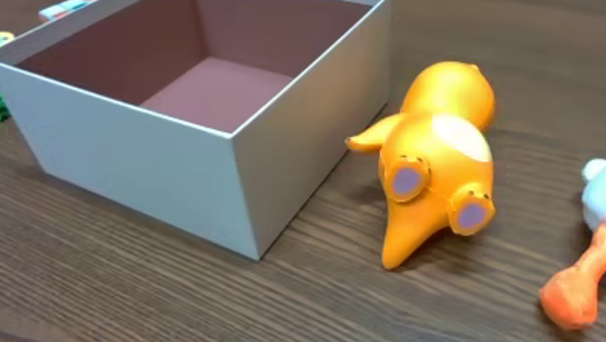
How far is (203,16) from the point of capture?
1.508 ft

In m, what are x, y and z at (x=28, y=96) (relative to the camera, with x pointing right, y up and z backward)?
(-0.160, 0.043, -0.313)

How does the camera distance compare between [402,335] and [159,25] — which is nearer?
[402,335]

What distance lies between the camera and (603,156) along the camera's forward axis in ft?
1.131

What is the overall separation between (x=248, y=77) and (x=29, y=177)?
0.619 feet

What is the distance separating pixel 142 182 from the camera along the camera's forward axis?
308 millimetres

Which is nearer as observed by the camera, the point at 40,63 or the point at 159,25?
the point at 40,63

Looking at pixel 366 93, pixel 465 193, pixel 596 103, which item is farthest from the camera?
pixel 596 103

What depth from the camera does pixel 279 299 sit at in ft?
0.904

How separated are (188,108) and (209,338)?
21.7 centimetres

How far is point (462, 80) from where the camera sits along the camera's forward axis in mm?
314

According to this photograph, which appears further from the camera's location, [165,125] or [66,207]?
[66,207]

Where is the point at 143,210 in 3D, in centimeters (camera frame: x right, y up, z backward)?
(-10.1, -2.6, -33.3)

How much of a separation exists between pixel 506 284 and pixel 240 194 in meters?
0.155

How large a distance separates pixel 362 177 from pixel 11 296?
0.223 metres

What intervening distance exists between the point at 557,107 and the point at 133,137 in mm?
323

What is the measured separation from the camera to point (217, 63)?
477 mm

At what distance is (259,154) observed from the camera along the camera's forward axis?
0.264 metres

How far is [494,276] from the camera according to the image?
273 millimetres

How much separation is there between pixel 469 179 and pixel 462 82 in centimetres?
8.6

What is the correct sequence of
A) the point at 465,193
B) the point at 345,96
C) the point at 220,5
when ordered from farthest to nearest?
the point at 220,5 > the point at 345,96 > the point at 465,193

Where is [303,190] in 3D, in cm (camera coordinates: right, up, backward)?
(0.1, -1.3, -32.2)

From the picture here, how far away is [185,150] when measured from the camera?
26.3 centimetres
